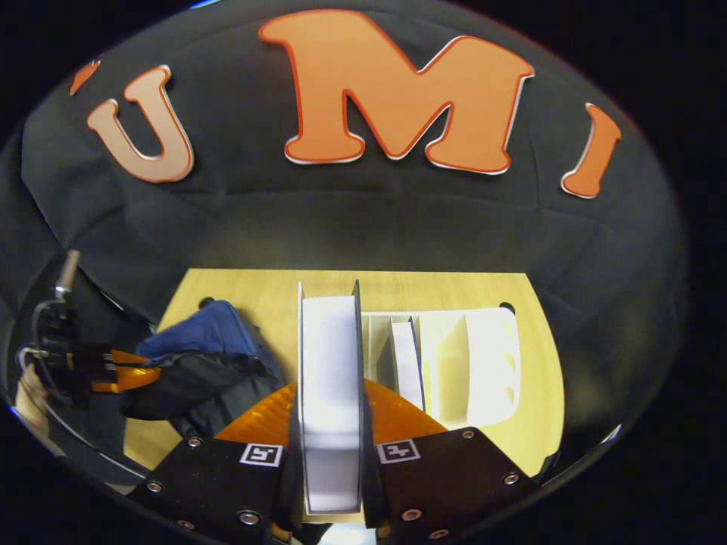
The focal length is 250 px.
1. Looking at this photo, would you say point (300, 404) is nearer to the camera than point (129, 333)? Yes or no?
Yes
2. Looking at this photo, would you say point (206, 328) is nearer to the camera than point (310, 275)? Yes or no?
Yes
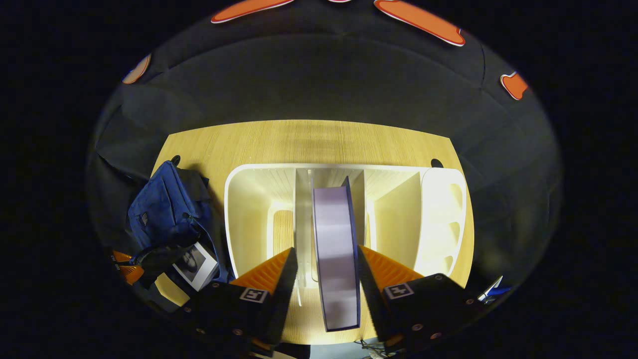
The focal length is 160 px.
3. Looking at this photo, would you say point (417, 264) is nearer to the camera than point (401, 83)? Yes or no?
Yes
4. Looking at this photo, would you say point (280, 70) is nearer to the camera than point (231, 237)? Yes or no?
No
